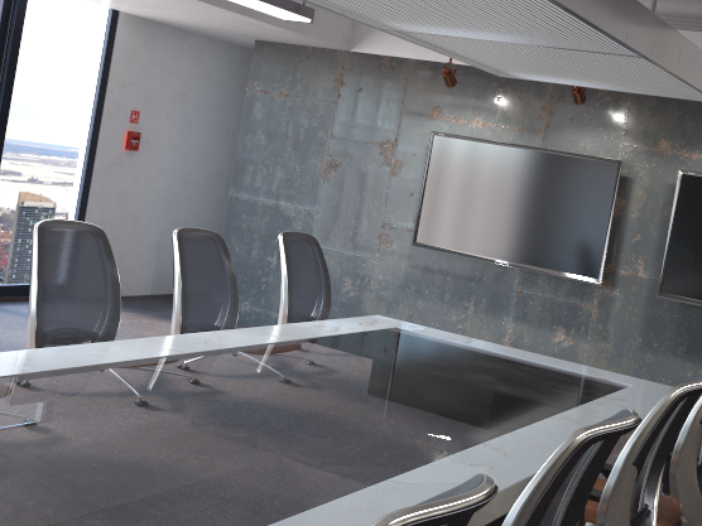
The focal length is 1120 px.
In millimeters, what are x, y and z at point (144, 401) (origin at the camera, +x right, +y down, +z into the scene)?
(-681, 456, 3789)

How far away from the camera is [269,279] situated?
10.0 metres

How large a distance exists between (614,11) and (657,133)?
4.27 meters

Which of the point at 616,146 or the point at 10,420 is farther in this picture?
the point at 616,146

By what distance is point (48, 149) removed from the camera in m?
9.43

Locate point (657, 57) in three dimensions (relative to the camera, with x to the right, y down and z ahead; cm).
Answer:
(136, -91, 486)

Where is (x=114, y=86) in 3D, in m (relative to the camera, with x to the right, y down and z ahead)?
(-2.09, -1.56, 9.89)

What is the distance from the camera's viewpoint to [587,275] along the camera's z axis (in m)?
8.45

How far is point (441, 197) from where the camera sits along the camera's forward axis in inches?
356

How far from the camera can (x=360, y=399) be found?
4356 millimetres

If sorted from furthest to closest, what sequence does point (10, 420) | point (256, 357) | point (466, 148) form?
point (466, 148) → point (256, 357) → point (10, 420)

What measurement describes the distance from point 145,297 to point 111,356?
645cm

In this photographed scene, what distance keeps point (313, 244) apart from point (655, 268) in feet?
9.91

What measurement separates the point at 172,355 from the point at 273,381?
1.50ft

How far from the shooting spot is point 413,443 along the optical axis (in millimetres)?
3814

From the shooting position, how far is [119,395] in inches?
150

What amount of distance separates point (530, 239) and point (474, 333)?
0.93m

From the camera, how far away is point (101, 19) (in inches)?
379

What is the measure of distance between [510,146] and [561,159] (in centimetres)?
43

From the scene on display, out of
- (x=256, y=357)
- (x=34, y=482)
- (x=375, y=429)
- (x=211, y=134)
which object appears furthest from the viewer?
(x=211, y=134)

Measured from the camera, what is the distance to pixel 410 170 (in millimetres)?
9322

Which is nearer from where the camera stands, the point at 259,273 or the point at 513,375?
the point at 513,375

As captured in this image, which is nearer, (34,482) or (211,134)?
(34,482)
